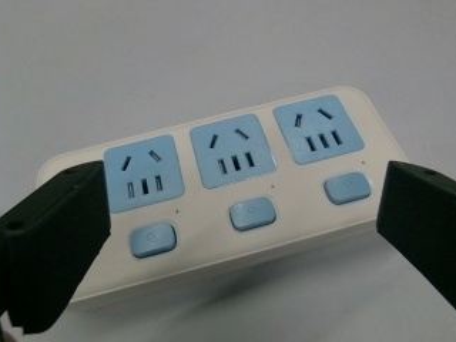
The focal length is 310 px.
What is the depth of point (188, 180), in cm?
13.7
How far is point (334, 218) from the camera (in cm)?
12.5
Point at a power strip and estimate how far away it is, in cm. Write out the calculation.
Pixel: (240, 187)
Endpoints: (208, 118), (247, 266)
Apparent size = sqrt((247 - 208)^2 + (266 - 118)^2) = 153 px
True size: about 7.1 cm
Distance from the camera = focal length * true size / apparent size = 310 * 7.1 / 153 = 14.4 cm
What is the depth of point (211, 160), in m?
0.141
